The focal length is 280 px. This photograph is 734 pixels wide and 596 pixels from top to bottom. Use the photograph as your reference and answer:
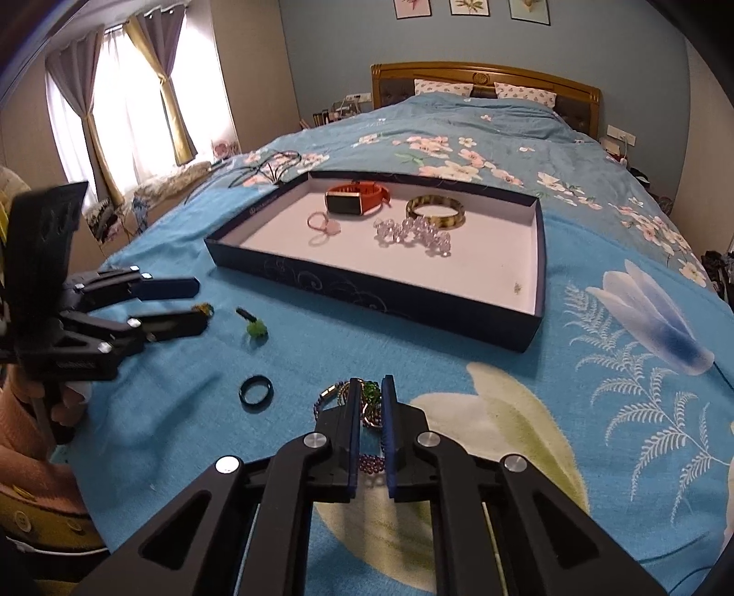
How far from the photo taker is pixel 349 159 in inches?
22.75

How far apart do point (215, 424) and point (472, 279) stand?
20.3cm

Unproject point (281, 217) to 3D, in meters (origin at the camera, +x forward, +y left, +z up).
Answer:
(0.312, 0.104, 0.119)

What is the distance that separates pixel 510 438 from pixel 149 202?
7.740 feet

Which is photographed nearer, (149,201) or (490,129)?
(490,129)

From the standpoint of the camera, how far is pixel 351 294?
7.49 inches

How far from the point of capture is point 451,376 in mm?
150

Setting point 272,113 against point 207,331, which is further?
point 272,113

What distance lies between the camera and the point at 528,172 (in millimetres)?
627

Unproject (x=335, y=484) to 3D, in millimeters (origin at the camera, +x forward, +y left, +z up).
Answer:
(65, 9, -44)

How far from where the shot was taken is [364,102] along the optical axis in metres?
1.947

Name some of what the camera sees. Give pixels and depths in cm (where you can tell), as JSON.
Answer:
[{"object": "dark blue tray", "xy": [367, 288], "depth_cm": 17.8}, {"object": "black ring", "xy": [257, 389]}, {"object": "purple bead bracelet", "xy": [369, 461]}]

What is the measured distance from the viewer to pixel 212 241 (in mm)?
234

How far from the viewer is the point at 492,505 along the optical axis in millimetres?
61

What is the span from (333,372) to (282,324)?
0.058 metres

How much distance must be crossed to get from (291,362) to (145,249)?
35.6cm

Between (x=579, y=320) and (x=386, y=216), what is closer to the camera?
(x=579, y=320)

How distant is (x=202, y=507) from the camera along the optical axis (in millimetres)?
52
